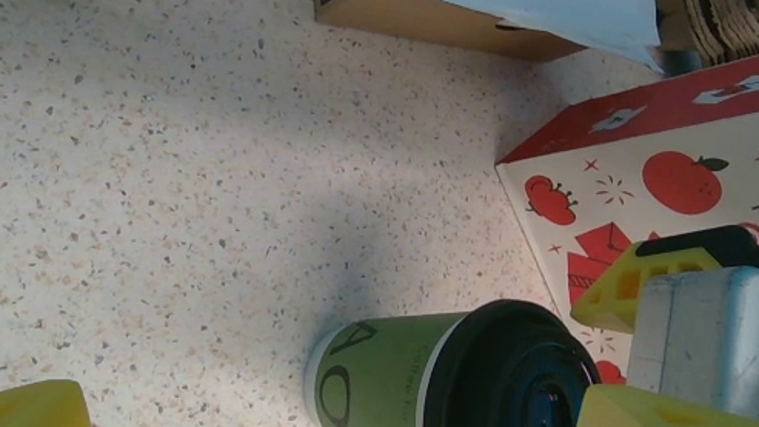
If the gripper's lateral error is its position minus the green paper cup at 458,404's, with rightward positive in the camera view, is that error positive or negative? Negative
Were the green paper cup moved across to the gripper's other side, would it appear left of the gripper in the image? Yes
Is the pixel column number of the black lid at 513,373 higher than that of the image's centre column? Yes
Should the gripper head left in the camera's view if it wants to get sideways closer to the black lid? No
Should the camera swing right or left to bring the red-patterned box at 712,147 toward the centre of the view? Right
